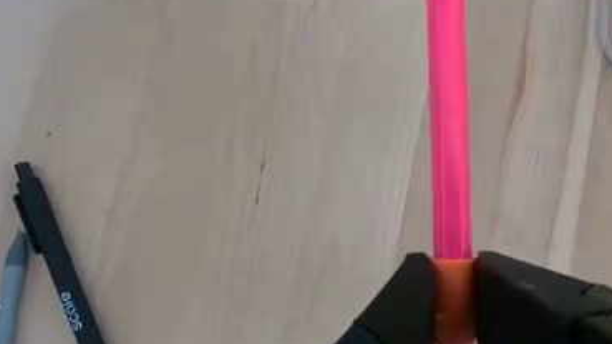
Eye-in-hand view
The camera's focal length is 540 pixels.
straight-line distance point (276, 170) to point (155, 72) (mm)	78
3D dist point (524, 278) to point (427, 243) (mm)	191
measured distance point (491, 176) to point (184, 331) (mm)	172
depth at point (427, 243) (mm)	270
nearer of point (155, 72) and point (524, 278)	point (524, 278)
